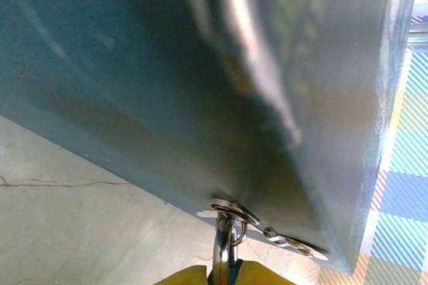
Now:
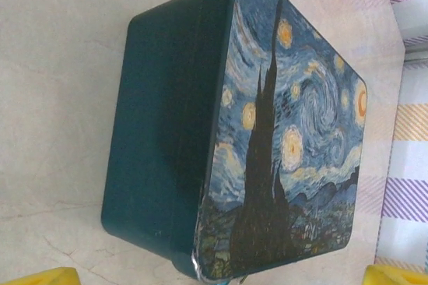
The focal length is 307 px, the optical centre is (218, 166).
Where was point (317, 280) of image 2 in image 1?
hidden
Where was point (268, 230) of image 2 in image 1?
moved
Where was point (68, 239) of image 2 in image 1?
out of view
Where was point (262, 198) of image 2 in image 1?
moved
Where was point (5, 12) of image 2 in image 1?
out of view
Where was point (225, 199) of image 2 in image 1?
moved
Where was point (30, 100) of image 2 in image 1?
out of view
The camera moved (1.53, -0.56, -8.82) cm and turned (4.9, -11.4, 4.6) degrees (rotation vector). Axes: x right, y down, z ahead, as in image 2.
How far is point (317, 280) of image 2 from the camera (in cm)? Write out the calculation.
Same point in image 1: hidden, so can't triangulate
Depth ≈ 38.6 cm
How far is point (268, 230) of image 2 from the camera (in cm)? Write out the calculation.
Same point in image 1: it moved, so can't triangulate
Depth ≈ 14.5 cm
